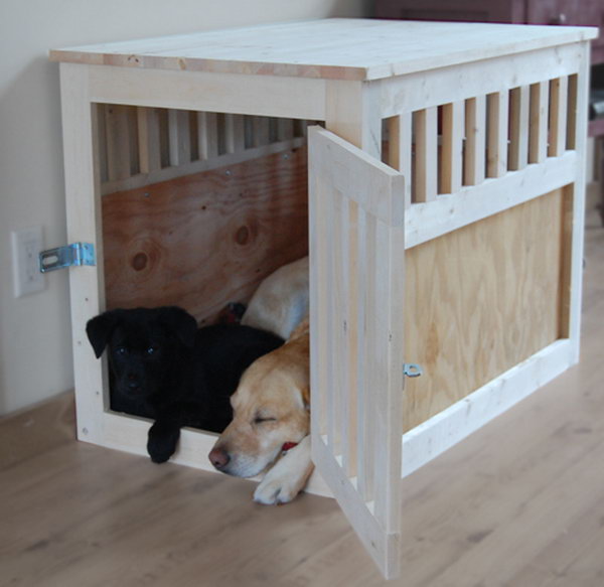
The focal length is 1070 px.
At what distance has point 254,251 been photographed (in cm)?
221

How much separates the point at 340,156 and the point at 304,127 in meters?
1.06

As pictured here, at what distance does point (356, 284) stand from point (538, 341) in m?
0.85

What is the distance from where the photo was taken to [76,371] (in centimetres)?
178

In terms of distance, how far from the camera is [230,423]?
1.69 m

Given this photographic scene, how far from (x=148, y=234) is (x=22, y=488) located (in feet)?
1.70

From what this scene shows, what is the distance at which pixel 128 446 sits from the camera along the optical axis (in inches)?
69.2

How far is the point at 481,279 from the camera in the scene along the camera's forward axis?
183 cm

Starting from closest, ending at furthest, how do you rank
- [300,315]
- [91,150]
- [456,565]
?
[456,565] < [91,150] < [300,315]

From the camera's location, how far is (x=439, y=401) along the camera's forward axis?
1.78 meters

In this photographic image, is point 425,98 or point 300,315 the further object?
point 300,315

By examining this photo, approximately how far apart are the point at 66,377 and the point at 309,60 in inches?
30.2

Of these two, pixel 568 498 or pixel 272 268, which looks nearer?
pixel 568 498

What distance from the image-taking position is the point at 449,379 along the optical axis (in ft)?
5.88

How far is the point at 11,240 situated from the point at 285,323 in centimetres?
53

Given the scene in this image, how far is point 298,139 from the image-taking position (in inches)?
90.1

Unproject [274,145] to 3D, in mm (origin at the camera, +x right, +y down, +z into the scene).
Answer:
(-57, -307, 2219)

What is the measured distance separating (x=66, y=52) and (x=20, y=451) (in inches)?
25.3

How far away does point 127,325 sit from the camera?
5.50ft

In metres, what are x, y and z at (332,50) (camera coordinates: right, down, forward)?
(0.05, -0.37, 1.62)

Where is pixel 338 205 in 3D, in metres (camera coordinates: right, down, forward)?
(0.05, -0.11, 1.36)

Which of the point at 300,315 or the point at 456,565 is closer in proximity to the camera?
the point at 456,565

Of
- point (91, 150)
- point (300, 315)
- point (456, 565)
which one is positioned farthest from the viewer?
point (300, 315)
